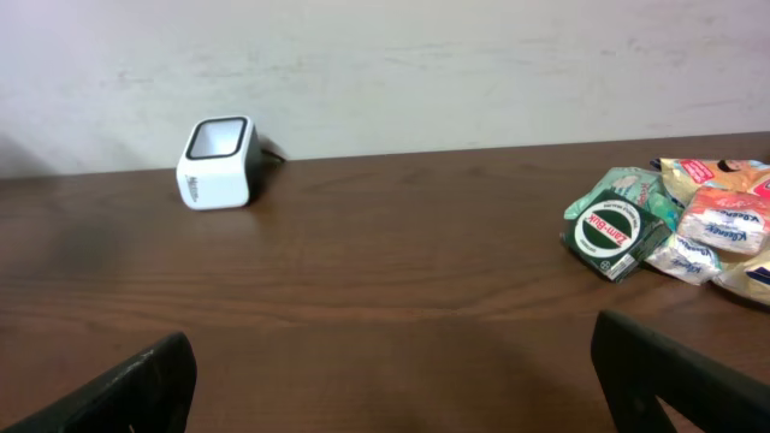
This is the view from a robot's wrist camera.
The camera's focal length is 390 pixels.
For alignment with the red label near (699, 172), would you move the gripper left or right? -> Right.
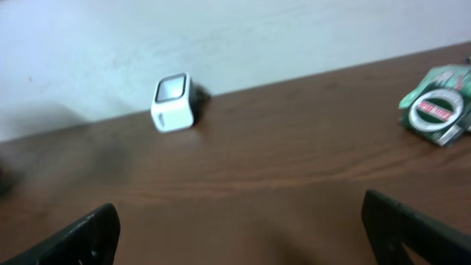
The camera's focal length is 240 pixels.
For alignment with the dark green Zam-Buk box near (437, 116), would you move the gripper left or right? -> Right.
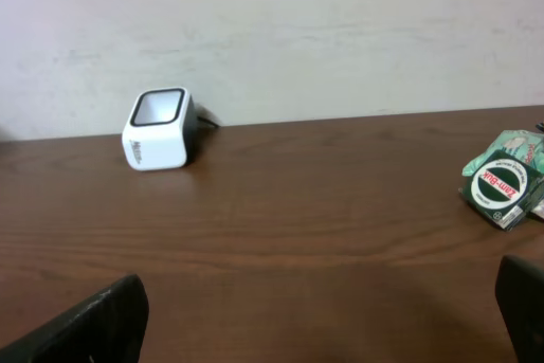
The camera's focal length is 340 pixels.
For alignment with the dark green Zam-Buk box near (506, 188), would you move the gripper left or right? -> Right.
